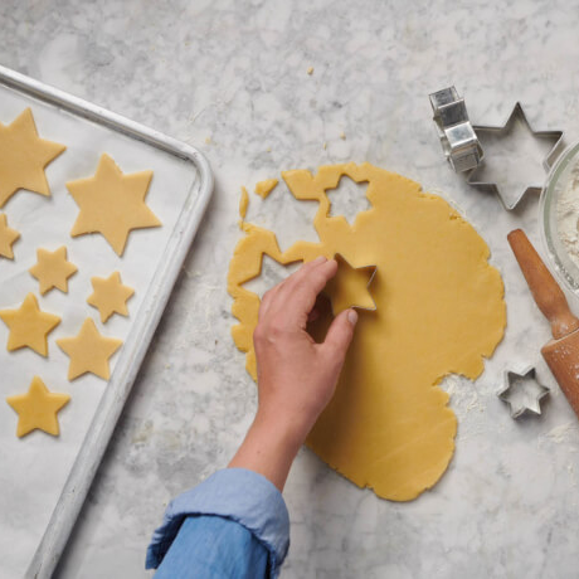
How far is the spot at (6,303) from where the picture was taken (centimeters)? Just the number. 75.8
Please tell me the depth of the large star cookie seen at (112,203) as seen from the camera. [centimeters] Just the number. 74.9
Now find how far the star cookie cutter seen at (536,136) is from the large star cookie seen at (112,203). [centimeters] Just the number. 39.2
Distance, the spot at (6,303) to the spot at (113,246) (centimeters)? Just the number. 11.7
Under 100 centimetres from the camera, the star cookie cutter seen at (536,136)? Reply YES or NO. YES
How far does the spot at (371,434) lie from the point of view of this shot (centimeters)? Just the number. 72.7
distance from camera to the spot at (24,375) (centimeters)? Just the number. 75.4
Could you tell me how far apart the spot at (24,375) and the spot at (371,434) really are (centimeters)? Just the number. 32.6
